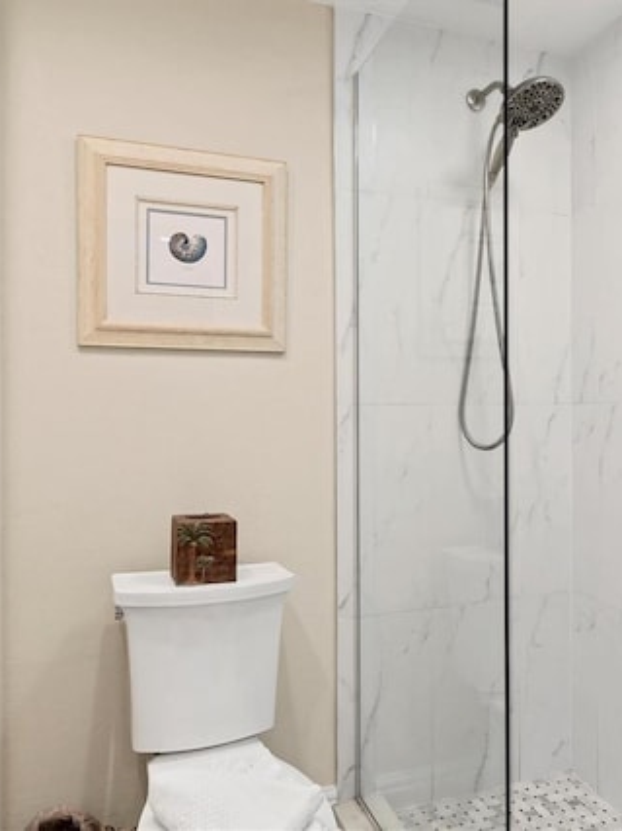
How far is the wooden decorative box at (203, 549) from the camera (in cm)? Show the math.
Edges: (202, 513), (202, 585)
Actual size ≈ 17.8 cm
Size in pixels = 585 - 513 = 72 px
Focal length ≈ 660 px
Distance = focal length * actual size / size in pixels = 660 * 17.8 / 72 = 163.2 cm
